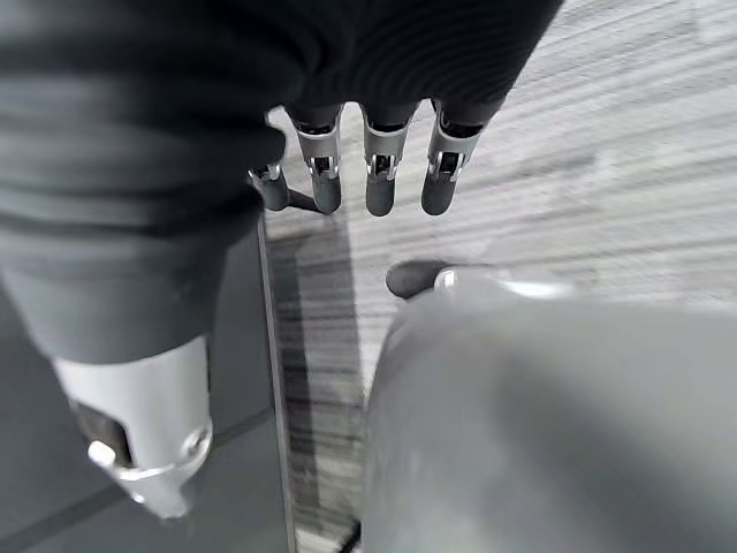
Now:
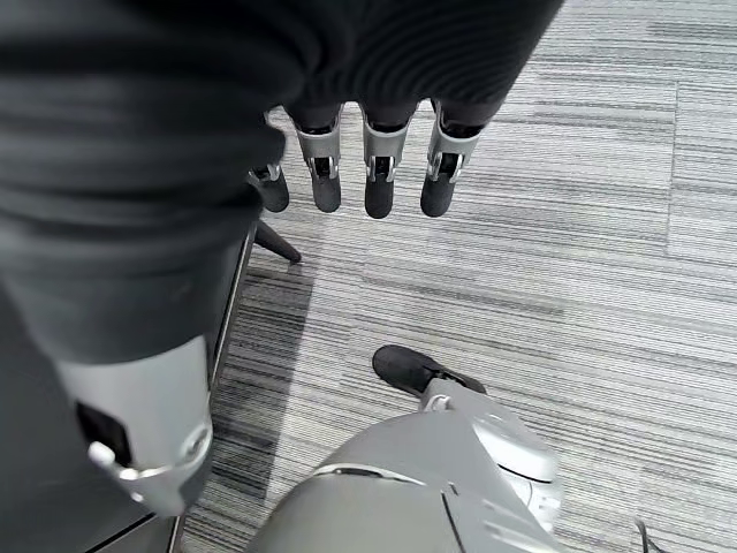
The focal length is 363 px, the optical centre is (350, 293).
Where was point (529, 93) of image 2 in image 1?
out of view
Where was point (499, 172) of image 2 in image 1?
hidden
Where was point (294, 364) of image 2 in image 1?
[353, 300]
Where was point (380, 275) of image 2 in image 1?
[402, 197]
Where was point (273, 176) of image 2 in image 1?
on the gripper
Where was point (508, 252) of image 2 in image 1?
[521, 122]
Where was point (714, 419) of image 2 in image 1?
out of view
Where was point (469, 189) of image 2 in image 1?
hidden
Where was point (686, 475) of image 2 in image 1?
out of view
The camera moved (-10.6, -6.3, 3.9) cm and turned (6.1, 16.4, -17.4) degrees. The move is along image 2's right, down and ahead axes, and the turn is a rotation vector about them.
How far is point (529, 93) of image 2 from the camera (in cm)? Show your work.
In image 1: out of view, so can't triangulate
Depth ~ 60.8 cm
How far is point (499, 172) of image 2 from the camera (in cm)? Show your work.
In image 1: hidden, so can't triangulate
Depth ~ 59.8 cm
